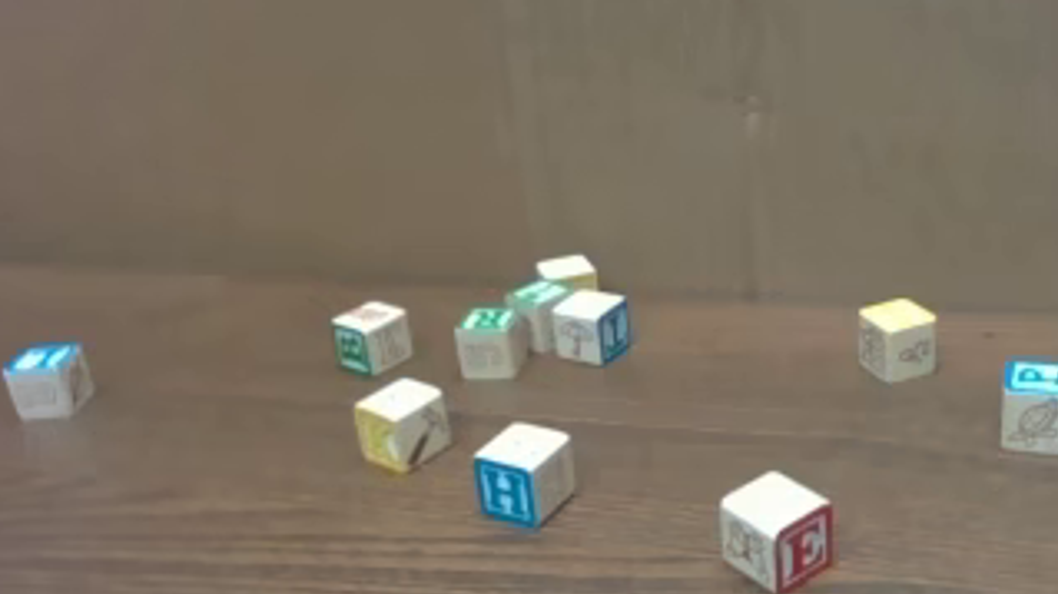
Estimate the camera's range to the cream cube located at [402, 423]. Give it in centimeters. around 49.5 cm
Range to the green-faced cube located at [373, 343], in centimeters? around 59.1 cm
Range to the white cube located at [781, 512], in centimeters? around 39.9 cm
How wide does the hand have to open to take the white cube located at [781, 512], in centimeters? around 4.1 cm
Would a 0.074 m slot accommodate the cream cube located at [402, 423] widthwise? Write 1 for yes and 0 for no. 1
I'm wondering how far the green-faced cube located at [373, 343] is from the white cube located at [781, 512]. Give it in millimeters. around 287 mm
